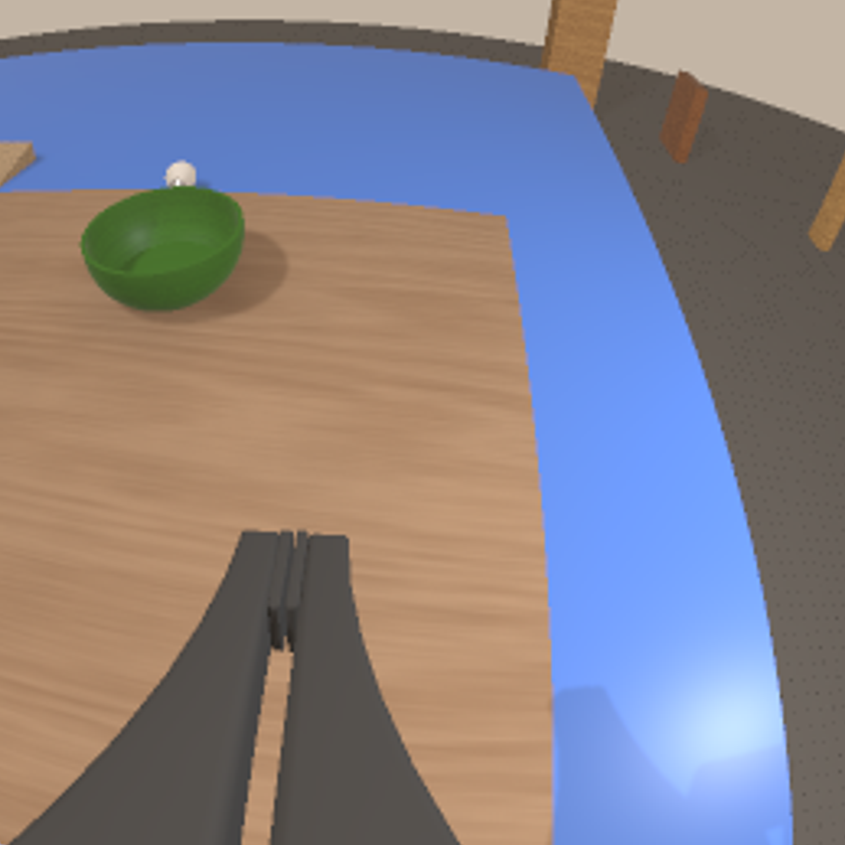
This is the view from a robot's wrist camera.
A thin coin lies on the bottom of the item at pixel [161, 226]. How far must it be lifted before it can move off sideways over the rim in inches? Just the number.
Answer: 1.4
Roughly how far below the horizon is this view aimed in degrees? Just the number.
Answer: 49
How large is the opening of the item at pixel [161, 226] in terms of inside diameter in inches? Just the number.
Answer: 3.7
